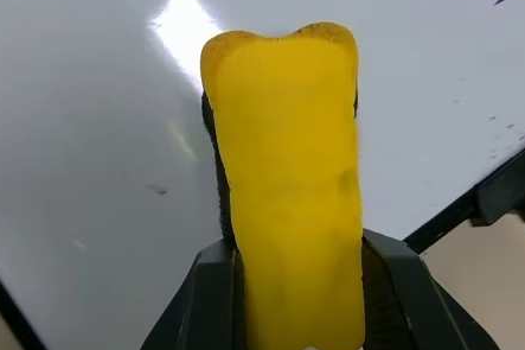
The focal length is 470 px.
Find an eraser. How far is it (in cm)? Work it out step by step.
Location: (287, 163)
Edge pixels: (277, 37), (306, 348)
Size in pixels = sqrt((306 - 277)**2 + (348 - 37)**2) = 312 px
Physical size ~ 6.3 cm
Distance from the camera = focal length * physical size / size in pixels = 470 * 6.3 / 312 = 9.5 cm
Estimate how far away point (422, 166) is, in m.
0.126
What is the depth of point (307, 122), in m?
0.093
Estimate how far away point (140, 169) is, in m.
0.121
